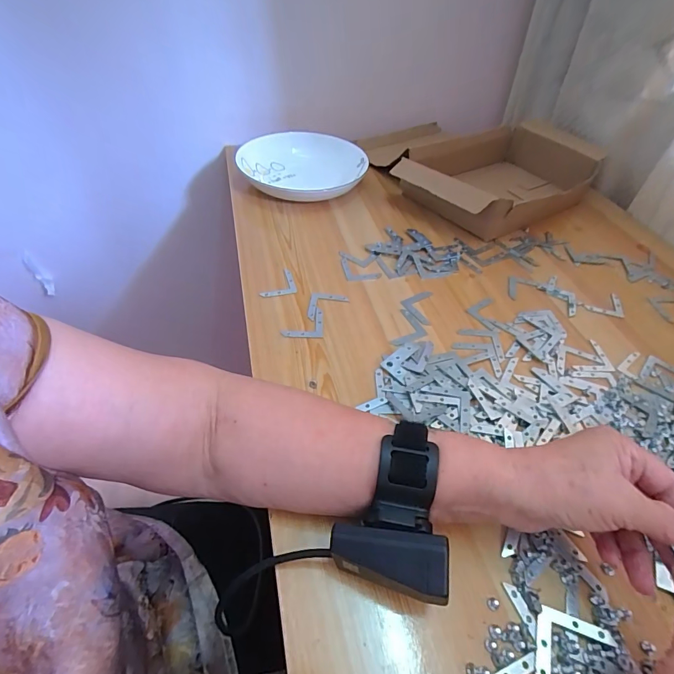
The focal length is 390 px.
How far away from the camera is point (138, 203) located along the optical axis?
1090 mm

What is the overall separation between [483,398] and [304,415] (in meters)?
0.178

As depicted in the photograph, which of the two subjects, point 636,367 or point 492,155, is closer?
point 636,367

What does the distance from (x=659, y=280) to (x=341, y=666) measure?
0.578m

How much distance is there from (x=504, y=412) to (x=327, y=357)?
0.168 meters

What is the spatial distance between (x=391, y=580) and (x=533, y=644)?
101mm

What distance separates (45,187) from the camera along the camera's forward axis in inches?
41.11

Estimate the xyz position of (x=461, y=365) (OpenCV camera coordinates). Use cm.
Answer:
(12.2, 2.8, 37.8)

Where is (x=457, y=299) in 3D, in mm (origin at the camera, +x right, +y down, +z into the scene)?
(141, -44, 451)

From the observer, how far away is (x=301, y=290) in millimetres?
442

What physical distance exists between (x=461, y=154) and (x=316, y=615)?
28.29 inches

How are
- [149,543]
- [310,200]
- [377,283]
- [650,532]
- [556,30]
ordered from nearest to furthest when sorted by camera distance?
[650,532] → [149,543] → [377,283] → [310,200] → [556,30]

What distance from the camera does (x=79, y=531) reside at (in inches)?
7.39

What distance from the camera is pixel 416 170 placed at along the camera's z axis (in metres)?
0.543

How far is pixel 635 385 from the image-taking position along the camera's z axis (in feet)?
1.239

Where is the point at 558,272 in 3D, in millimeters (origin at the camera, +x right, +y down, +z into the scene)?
(289, -84, 503)

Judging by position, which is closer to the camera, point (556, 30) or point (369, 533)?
point (369, 533)

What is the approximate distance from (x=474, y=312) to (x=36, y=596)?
1.368ft

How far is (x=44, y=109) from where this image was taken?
0.887 meters

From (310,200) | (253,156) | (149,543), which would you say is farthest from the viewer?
(253,156)

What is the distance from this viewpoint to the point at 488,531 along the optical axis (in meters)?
0.274

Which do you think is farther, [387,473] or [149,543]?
[149,543]

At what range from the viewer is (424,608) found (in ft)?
0.793
